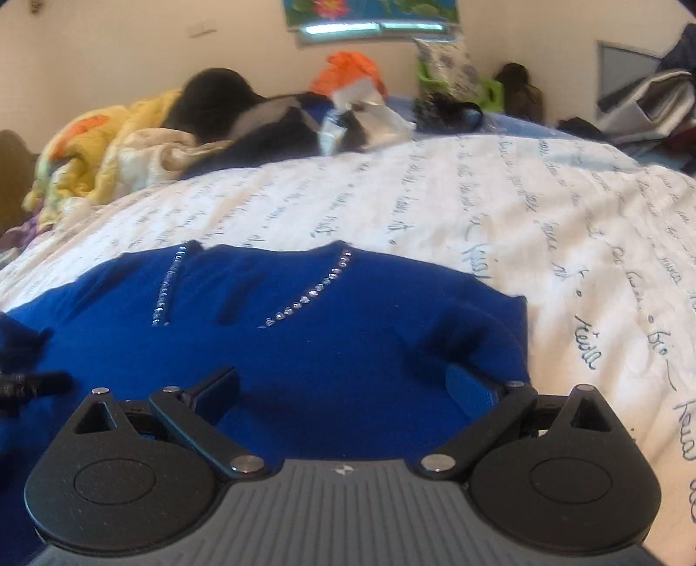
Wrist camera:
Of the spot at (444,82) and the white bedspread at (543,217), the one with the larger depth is the spot at (444,82).
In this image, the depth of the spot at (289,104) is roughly 33.0 inches.
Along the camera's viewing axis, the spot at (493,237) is 9.2 inches out.
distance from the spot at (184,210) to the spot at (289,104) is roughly 24.2 inches
